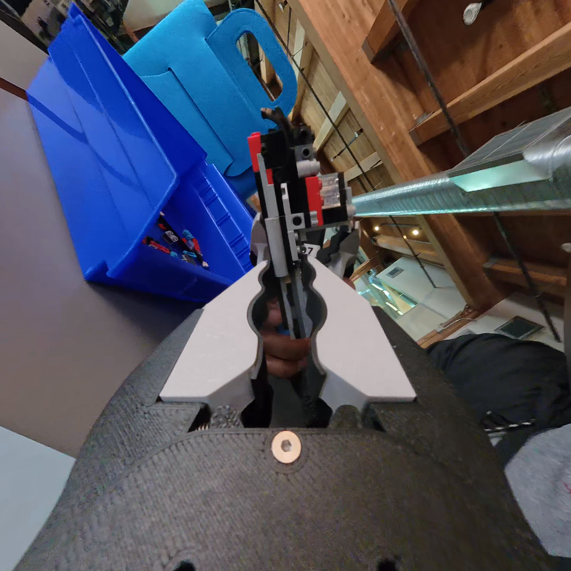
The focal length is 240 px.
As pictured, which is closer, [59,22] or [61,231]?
[61,231]

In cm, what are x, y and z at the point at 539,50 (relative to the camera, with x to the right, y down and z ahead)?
(182.6, -169.5, 172.5)

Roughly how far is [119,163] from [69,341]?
4.76 inches

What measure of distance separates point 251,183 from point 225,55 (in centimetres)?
22.1

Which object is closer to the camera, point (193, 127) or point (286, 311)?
point (286, 311)

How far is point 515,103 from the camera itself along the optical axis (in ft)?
7.610

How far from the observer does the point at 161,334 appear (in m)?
0.200

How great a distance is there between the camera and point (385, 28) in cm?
265.6

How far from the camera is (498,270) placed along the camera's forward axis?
11.994ft

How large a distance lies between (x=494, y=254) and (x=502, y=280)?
523 millimetres

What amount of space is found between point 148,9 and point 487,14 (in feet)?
15.510

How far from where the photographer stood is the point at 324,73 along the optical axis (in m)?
4.709

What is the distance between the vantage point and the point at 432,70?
2818 mm

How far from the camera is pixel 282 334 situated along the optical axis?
216mm

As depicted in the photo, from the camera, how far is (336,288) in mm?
105

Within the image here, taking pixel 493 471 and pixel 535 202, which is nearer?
pixel 493 471

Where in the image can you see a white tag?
(309, 250)

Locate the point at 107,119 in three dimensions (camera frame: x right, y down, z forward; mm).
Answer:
(-135, -126, 181)
